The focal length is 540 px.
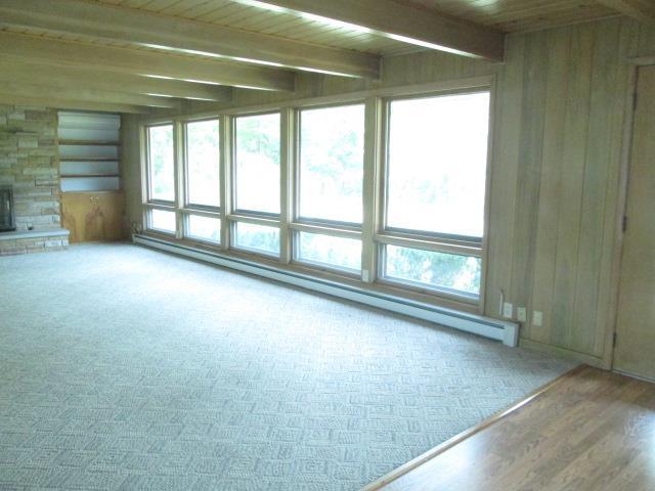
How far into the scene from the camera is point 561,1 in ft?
11.0

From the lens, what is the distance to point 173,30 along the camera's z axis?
12.6 ft

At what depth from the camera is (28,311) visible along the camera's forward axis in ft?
16.7

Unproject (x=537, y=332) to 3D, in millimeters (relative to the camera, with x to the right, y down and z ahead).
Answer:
(1634, 680, 4172)

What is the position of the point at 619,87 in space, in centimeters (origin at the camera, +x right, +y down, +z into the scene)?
(195, -106, 359)

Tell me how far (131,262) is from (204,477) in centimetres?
571

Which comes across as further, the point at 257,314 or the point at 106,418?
the point at 257,314

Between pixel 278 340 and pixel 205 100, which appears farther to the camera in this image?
pixel 205 100

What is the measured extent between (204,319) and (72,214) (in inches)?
221

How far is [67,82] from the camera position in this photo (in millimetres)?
5684

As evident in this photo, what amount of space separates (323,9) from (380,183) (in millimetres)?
2415

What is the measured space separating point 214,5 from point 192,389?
8.28 feet

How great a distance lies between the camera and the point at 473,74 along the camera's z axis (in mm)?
4445

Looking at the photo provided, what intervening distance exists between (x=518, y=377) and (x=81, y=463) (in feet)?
8.83

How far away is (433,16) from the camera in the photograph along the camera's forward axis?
143 inches

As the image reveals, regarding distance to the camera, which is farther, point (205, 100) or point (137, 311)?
point (205, 100)

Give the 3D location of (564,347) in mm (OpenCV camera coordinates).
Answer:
(1771, 761, 4016)

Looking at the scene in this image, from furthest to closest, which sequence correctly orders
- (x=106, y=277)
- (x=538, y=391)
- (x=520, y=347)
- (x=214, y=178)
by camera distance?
(x=214, y=178) → (x=106, y=277) → (x=520, y=347) → (x=538, y=391)

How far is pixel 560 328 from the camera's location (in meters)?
4.04

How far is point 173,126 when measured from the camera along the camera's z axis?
27.2 feet

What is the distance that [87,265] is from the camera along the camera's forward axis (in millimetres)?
7410

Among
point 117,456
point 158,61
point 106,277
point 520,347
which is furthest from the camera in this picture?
point 106,277

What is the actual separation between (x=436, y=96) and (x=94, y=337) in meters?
3.59
